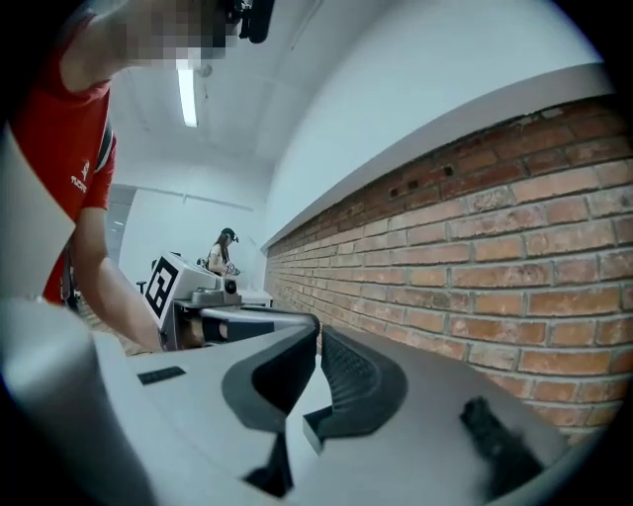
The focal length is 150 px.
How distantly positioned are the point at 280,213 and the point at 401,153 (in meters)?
1.19

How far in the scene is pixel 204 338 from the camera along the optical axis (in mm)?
112

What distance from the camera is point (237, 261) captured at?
2323 mm

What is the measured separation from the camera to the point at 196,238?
2.04m

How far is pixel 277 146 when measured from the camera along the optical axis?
223.3cm

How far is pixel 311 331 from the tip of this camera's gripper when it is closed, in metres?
0.008

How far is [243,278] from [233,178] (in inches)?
72.42

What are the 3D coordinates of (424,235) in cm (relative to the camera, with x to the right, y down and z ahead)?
(30.4, -5.0, 37.6)

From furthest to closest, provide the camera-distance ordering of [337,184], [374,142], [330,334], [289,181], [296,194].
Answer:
[289,181] > [296,194] > [337,184] > [374,142] > [330,334]

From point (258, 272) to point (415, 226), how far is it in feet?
8.08

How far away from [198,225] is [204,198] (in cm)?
50.4

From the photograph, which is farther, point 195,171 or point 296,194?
point 195,171

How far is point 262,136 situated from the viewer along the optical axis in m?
2.01

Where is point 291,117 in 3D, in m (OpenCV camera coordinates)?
(-0.391, -1.929, 1.663)

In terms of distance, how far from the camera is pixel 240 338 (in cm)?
10.6

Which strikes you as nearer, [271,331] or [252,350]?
[252,350]

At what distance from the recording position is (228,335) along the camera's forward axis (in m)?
0.10

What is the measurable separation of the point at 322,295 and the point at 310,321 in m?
0.70

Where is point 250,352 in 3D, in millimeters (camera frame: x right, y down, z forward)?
(-32, 46, 59)

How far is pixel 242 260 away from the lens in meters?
2.37

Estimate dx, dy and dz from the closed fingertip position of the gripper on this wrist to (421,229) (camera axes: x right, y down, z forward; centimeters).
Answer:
(30.9, -12.2, 27.9)

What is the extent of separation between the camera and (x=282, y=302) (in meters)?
1.41

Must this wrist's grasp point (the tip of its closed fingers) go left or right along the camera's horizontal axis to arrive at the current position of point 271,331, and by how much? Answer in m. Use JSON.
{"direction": "left", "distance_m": 0.032}

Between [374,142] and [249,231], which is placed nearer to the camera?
[374,142]

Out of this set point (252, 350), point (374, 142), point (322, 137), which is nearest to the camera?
point (252, 350)

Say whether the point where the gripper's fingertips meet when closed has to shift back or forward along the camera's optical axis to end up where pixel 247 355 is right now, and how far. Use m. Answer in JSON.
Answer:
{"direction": "back", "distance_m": 0.051}

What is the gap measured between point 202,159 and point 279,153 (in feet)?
4.92
